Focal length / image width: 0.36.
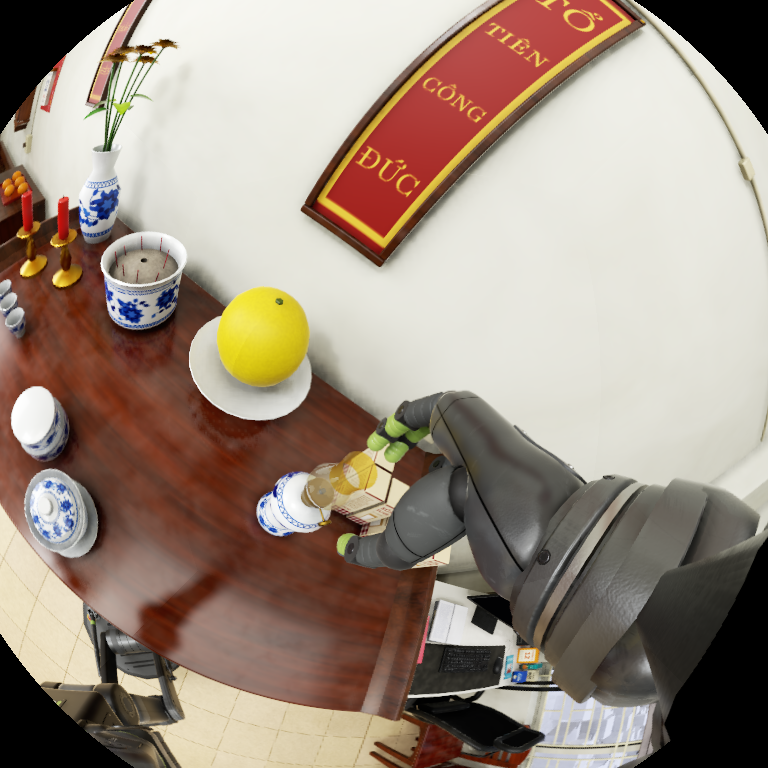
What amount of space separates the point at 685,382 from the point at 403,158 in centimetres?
75.4

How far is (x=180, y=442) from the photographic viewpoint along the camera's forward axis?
34.2 centimetres

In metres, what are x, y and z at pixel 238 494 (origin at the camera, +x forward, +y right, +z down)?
(0.362, -0.225, 0.171)

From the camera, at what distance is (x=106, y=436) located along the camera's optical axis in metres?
0.259

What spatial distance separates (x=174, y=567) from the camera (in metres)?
0.238

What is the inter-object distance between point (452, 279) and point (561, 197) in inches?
9.02

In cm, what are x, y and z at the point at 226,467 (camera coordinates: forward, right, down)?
(37.3, -24.8, 13.2)

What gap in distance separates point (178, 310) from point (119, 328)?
0.137 metres

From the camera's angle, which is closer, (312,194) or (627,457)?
(312,194)

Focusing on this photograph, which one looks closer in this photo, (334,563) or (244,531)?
(244,531)

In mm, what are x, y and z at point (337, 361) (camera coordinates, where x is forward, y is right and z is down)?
(586, -100, -48)

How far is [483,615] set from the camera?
3.298 ft

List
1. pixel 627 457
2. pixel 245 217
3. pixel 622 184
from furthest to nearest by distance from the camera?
pixel 627 457 → pixel 245 217 → pixel 622 184

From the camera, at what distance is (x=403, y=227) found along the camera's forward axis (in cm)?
36.4

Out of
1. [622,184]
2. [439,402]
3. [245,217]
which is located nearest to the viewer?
[439,402]

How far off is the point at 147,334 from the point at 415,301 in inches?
19.99

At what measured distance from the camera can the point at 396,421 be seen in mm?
184

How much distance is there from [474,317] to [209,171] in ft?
1.961

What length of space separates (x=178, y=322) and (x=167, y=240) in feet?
0.558

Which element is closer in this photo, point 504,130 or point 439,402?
point 439,402

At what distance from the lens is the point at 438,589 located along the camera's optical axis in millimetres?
996

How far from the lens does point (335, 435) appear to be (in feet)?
1.769

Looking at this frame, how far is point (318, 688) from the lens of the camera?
227mm
